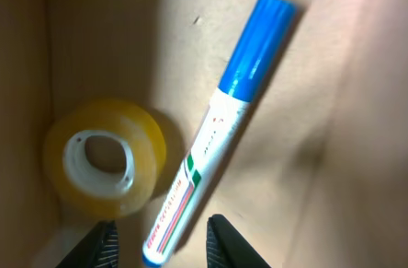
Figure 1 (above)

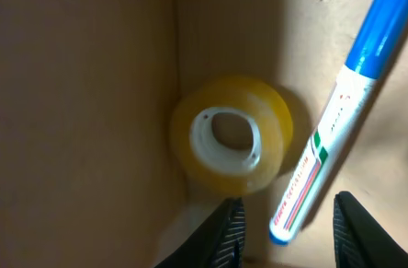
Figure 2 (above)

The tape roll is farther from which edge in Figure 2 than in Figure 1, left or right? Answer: left
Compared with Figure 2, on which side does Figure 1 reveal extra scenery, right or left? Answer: right
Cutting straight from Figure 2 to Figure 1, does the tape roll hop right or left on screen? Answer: left
